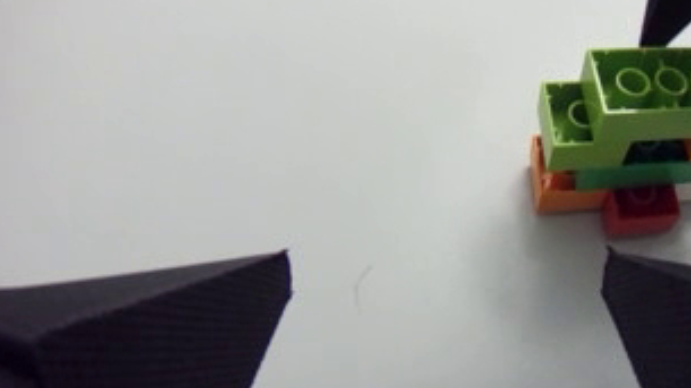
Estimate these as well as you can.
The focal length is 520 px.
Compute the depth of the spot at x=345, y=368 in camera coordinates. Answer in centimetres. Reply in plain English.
Depth: 21.7 cm.
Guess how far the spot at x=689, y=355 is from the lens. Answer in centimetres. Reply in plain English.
Close to 6.8 cm.
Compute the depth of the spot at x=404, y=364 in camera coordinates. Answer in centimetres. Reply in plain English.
21.2 cm or so.
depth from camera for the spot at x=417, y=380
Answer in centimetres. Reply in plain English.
Close to 20.8 cm.
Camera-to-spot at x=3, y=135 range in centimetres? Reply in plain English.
I'd say 34.1 cm.
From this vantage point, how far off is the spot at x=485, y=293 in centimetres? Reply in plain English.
21.9 cm or so.
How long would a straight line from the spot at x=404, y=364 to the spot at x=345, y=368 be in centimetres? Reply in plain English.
Best guess: 2.6 cm.
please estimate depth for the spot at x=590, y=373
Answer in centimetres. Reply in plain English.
Approximately 19.1 cm.
